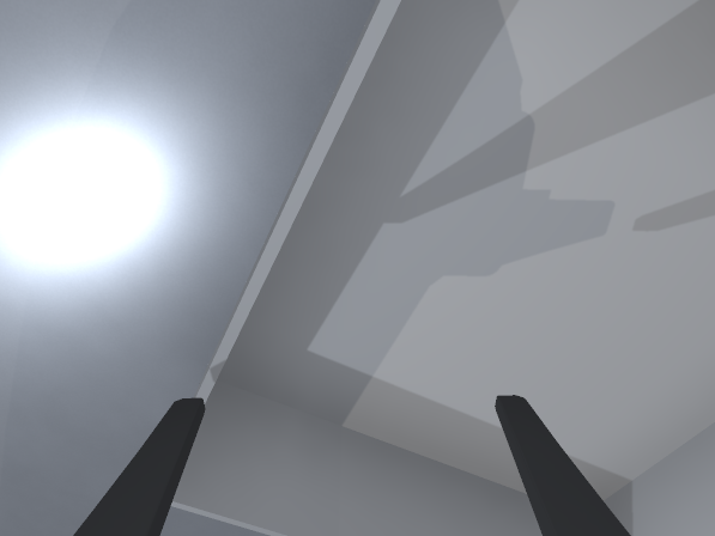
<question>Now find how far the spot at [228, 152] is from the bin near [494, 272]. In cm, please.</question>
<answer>Straight line: 9.9cm.</answer>
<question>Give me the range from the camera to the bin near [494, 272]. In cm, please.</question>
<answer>It's 16.1cm away.</answer>
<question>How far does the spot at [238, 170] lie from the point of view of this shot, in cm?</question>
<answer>It's 14.7cm away.</answer>
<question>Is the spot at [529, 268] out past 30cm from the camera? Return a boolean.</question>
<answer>false</answer>
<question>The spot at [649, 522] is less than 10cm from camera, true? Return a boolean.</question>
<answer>false</answer>
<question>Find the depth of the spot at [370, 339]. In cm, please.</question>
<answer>The depth is 17.8cm.</answer>
